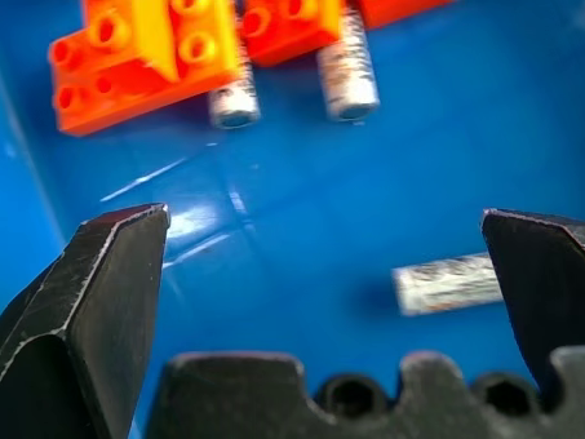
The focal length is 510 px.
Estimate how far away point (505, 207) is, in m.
0.150
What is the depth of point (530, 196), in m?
0.150
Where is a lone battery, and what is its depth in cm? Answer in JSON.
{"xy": [447, 284], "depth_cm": 13.6}
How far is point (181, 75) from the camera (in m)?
0.144
